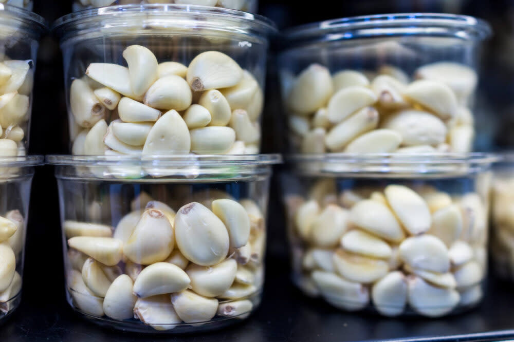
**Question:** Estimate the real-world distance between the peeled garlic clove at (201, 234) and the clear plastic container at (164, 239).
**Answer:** around 18 millimetres

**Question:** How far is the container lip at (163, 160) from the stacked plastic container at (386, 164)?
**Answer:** around 129 millimetres

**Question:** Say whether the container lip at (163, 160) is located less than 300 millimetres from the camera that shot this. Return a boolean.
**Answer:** false

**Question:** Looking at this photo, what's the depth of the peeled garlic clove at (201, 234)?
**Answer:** around 359 millimetres

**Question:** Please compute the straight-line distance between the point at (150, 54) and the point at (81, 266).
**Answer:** around 113 millimetres

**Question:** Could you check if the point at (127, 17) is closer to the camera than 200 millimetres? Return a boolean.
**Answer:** false

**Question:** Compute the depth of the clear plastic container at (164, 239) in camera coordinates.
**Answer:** around 359 millimetres

